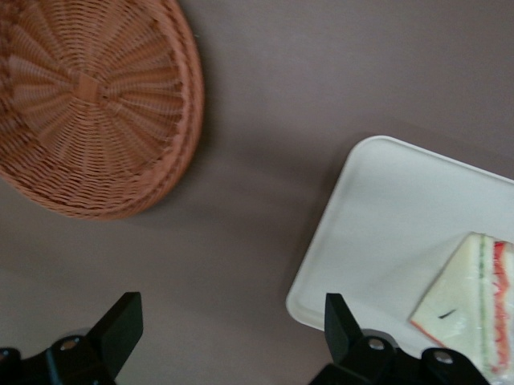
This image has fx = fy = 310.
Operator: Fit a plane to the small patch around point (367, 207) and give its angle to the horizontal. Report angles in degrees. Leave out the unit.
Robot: 1
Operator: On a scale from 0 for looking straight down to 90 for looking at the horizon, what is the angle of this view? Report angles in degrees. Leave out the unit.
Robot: 20
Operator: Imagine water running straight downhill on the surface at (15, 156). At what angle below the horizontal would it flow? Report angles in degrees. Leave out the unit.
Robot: 57
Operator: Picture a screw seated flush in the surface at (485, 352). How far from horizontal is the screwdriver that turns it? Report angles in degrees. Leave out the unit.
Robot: 75
